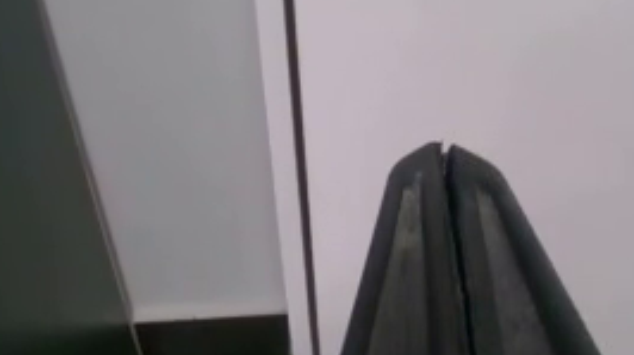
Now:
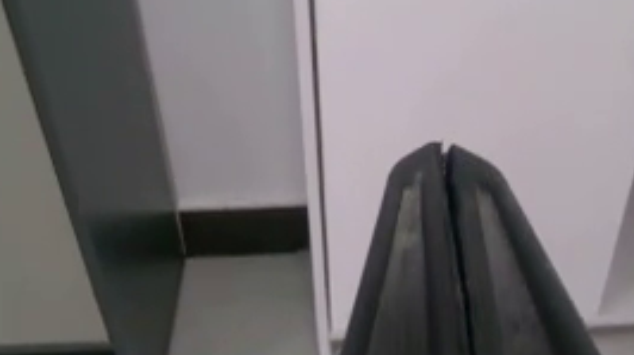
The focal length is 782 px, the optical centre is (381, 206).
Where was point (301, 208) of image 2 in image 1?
[282, 316]
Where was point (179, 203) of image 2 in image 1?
[134, 314]
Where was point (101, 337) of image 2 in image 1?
out of view
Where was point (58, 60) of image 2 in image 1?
out of view
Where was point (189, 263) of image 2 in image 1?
out of view
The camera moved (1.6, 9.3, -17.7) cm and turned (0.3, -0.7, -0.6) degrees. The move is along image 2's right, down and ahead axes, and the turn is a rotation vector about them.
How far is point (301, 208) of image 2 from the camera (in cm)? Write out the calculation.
Same point in image 1: (282, 316)
Lens distortion: small
Without the rotation = (282, 316) rotated by (-0.3, 0.7, 0.6) degrees = (290, 319)
Shift in y = 319 - 208 = 111 px
Pixels from centre = 319 - 206 = 113 px
Depth = (focal length * move down - pixels from centre * move ahead) / shift = (782 * 9.3 - 113 * (-17.7)) / 111 = (7272.6 - (-2000.1)) / 111 = 9272.7 / 111 = 83.5 cm
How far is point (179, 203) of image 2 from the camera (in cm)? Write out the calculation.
Same point in image 1: (134, 314)
Lens distortion: small
Without the rotation = (134, 314) rotated by (-0.3, 0.7, 0.6) degrees = (143, 315)
Shift in y = 315 - 203 = 112 px
Pixels from centre = 315 - 206 = 109 px
Depth = (focal length * move down - pixels from centre * move ahead) / shift = (782 * 9.3 - 109 * (-17.7)) / 112 = (7272.6 - (-1929.3)) / 112 = 9201.9 / 112 = 82.2 cm
